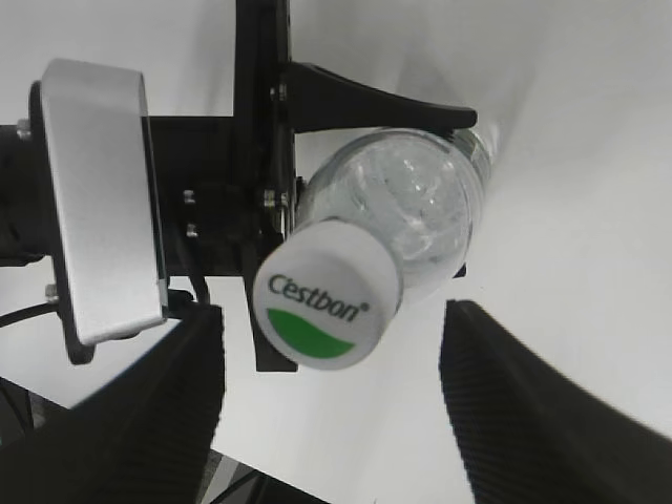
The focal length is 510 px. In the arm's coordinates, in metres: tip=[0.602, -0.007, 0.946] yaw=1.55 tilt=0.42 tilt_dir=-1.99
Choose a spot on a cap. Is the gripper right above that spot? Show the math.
Cap: pixel (327, 300)
Spot straight below the gripper: (333, 341)
Gap right in the picture: about -0.002 m
Gap up in the picture: about 0.010 m
Picture right, in the arm's axes = (cos(yaw), sin(yaw)) = (cos(1.55), sin(1.55)) = (0.021, 1.000)
Picture up, in the arm's axes = (-sin(yaw), cos(yaw)) = (-1.000, 0.021)
Move = gap right * picture right + gap up * picture up = -0.002 * (0.021, 1.000) + 0.010 * (-1.000, 0.021) = (-0.010, -0.002) m
New position = tip + move = (0.602, -0.007) + (-0.010, -0.002) = (0.592, -0.009) m
Distance to move = sqrt((-0.010)^2 + (-0.002)^2) = 0.010 m
Lined up (within 0.02 m)? 0.010 < 0.02, so yes
